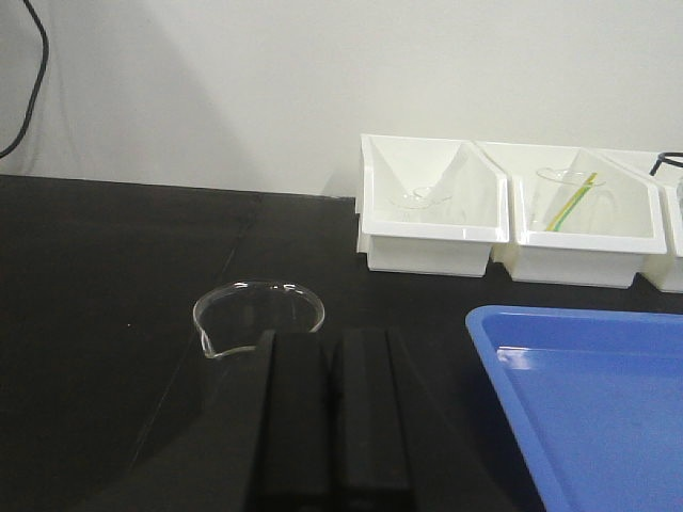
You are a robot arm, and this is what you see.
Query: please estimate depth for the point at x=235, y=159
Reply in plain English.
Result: Along the camera's viewing axis, the point at x=235, y=159 is 81.7 centimeters out.
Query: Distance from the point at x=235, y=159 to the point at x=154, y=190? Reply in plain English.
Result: The vector from the point at x=154, y=190 to the point at x=235, y=159 has a length of 13.1 centimeters.
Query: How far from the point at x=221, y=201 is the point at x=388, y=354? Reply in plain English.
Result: The 3D distance between the point at x=388, y=354 and the point at x=221, y=201 comes to 70.1 centimeters.
